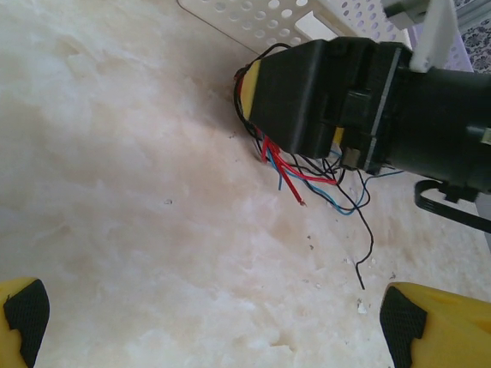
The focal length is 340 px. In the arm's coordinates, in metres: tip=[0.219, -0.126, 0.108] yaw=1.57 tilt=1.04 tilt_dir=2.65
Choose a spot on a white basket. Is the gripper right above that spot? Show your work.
White basket: pixel (255, 3)
Going straight down, the gripper lands at: (87, 303)
Error right in the image ≈ 0.080 m
Error up in the image ≈ 0.218 m
Image right, in the arm's axes = (cos(yaw), sin(yaw)) = (cos(1.57), sin(1.57)) = (0.001, 1.000)
Image up, in the arm's axes = (-sin(yaw), cos(yaw)) = (-1.000, 0.001)
Move = error right × image right + error up × image up = 0.080 × (0.001, 1.000) + 0.218 × (-1.000, 0.001) = (-0.218, 0.080) m
New position = tip + move = (0.219, -0.126) + (-0.218, 0.080) = (0.001, -0.046) m
Length of the move = √((-0.218)² + 0.080²) = 0.232 m
Lined up (within 0.02 m)? 0.232 ≥ 0.02, so no
